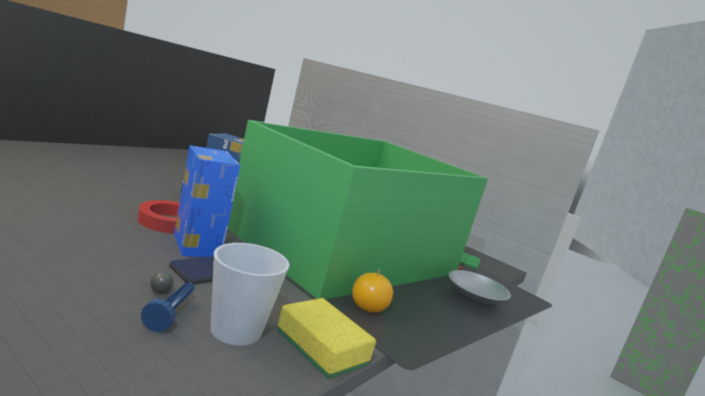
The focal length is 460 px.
Q: Say the depth of the spot at pixel [602, 386]. In m, please.
A: 2.252 m
Q: Could you estimate how far the box at [205, 201] is from the camera? In m, please.
A: 0.740 m
Q: From where this photo was taken, how far away is the ball at [161, 282]? In m, please.
A: 0.614 m
Q: For the spot at pixel [697, 318] and the cup at [244, 291], whose distance to the camera is larger?
A: the spot at pixel [697, 318]
